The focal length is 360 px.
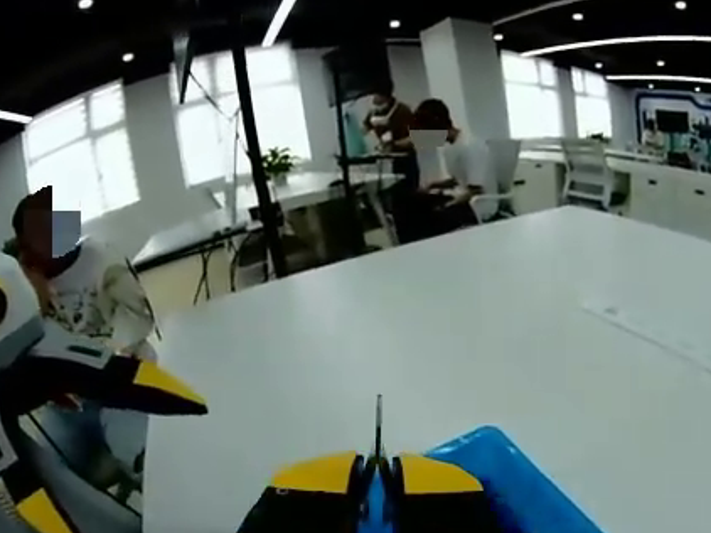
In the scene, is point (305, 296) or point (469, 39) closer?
point (305, 296)

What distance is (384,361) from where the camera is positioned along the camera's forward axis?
40.0 cm

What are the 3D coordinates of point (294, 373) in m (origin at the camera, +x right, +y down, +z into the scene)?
(-0.073, 0.124, 0.400)

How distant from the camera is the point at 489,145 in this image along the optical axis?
6.319ft

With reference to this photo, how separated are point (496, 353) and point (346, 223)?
2.295 m

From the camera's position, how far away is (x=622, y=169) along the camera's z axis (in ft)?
6.559

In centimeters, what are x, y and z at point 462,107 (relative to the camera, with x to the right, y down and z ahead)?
(111.4, -170.5, 341.0)

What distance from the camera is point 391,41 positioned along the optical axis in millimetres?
4148

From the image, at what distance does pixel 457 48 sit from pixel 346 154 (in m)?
2.434

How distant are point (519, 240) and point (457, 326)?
0.392 m

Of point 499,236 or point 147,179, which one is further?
point 147,179

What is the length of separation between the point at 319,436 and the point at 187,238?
1.921 ft

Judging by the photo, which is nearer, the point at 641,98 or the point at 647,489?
the point at 647,489

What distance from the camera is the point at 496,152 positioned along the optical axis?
1936mm

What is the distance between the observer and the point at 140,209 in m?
3.762

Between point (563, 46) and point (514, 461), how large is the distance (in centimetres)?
578.0

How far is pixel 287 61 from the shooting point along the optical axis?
3912 mm

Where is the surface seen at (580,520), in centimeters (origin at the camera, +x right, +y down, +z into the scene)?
(12.0, 13.7, 12.8)

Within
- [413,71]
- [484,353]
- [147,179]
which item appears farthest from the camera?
[413,71]

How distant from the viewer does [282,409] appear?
342mm

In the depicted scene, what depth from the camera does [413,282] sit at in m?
0.596

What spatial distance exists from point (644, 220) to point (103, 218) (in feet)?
17.759

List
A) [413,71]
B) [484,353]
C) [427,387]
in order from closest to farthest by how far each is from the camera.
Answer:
[427,387], [484,353], [413,71]
